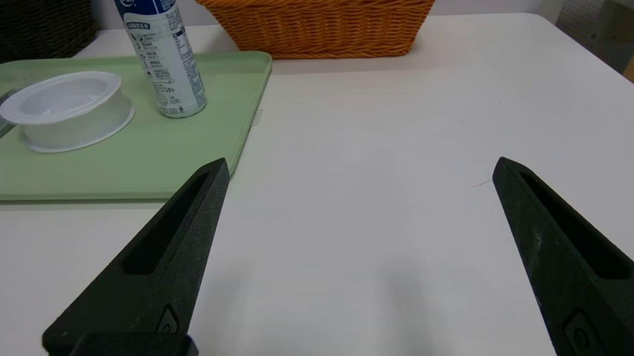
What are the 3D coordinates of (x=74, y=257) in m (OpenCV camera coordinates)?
(-0.161, 0.053, 0.234)

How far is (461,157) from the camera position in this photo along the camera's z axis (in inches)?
11.17

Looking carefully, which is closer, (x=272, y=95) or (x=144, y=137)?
(x=144, y=137)

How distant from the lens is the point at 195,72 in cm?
34.9

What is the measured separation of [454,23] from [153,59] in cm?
43.6

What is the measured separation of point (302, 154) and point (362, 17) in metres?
0.204

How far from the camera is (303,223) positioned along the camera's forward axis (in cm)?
24.1

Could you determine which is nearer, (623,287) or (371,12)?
(623,287)

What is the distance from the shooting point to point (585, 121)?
0.310 metres

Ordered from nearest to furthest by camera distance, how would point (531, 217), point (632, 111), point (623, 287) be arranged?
point (623, 287) < point (531, 217) < point (632, 111)

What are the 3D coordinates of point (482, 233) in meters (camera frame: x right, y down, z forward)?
(0.108, 0.036, 0.223)

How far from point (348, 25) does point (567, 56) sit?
27.5 cm

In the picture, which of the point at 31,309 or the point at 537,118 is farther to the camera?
the point at 537,118

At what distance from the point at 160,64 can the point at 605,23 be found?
0.940m

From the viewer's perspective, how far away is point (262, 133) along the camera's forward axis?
33.1 cm

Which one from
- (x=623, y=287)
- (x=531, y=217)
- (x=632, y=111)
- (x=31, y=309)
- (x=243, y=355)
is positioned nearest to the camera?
(x=623, y=287)

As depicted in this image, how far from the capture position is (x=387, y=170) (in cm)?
27.7

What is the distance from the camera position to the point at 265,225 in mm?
242

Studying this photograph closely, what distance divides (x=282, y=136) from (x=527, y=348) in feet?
0.799

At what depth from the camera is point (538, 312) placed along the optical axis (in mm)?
179

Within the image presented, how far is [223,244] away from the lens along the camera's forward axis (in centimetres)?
23.2

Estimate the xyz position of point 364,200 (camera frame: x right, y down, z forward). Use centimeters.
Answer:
(3.5, 1.7, 25.3)

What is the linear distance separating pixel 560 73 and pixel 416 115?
195 millimetres
